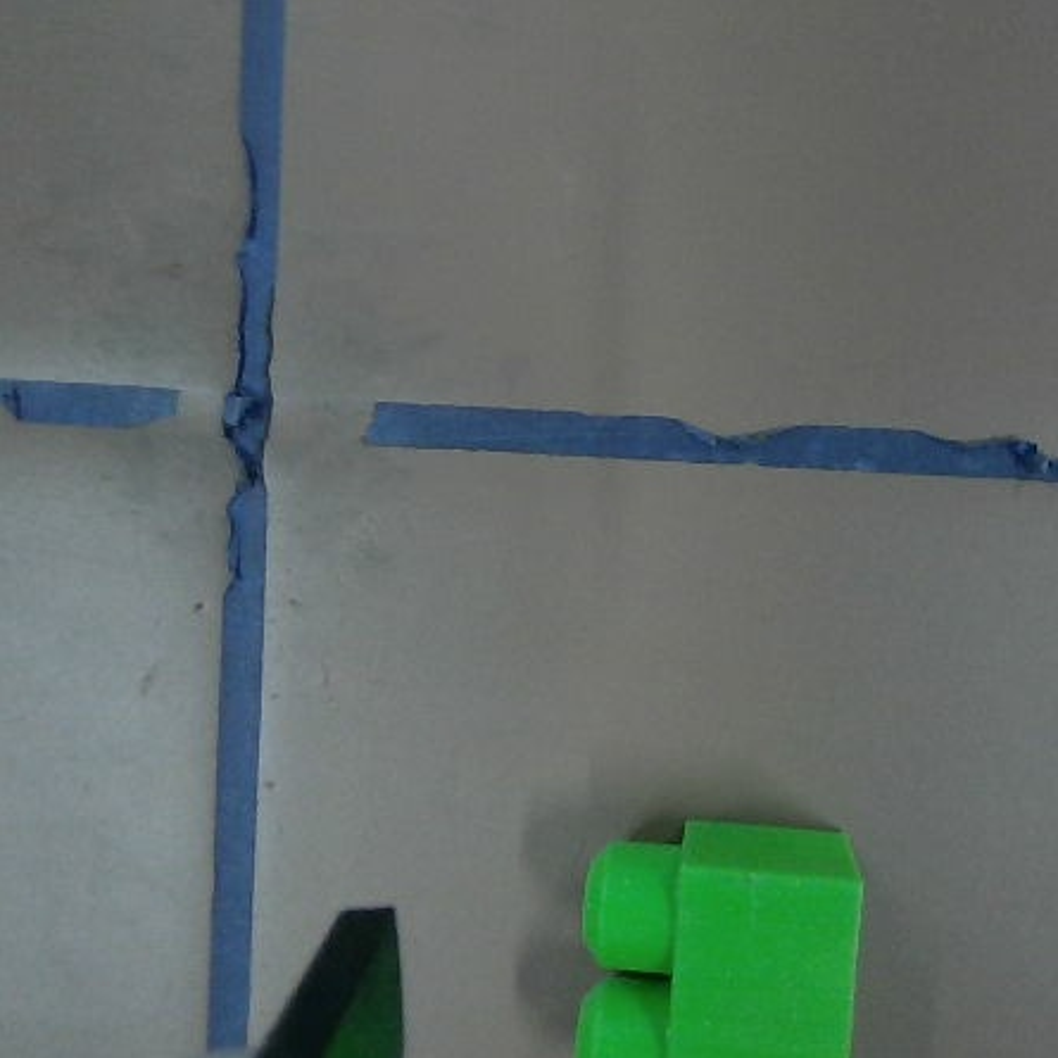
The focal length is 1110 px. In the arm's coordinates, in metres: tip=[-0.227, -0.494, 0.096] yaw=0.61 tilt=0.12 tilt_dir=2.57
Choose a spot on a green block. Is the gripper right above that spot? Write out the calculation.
Green block: pixel (735, 921)
Where the gripper would land: (721, 775)
Offset right in the image: about 0.002 m
Offset up in the image: about -0.022 m
Image right, in the arm's axes = (cos(yaw), sin(yaw)) = (cos(0.61), sin(0.61)) = (0.820, 0.573)
Image up, in the arm's axes = (-sin(yaw), cos(yaw)) = (-0.573, 0.820)
Move = offset right * image right + offset up * image up = 0.002 * (0.820, 0.573) + (-0.022) * (-0.573, 0.820) = (0.014, -0.017) m
New position = tip + move = (-0.227, -0.494) + (0.014, -0.017) = (-0.213, -0.511) m
Length of the move = sqrt(0.014^2 + (-0.017)^2) = 0.022 m
Lined up (within 0.02 m)? 0.022 >= 0.02, so no
